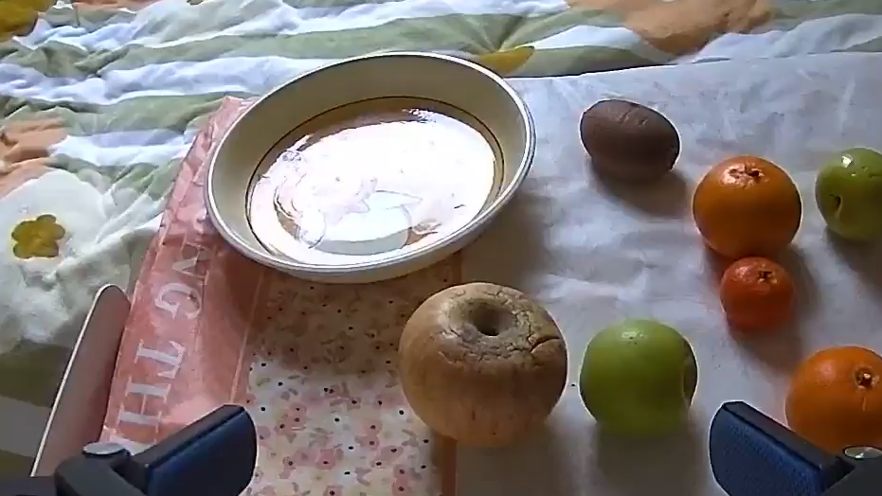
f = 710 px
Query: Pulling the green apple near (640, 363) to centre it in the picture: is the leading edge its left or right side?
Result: left
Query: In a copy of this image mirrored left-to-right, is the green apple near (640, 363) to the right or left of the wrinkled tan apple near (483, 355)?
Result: left
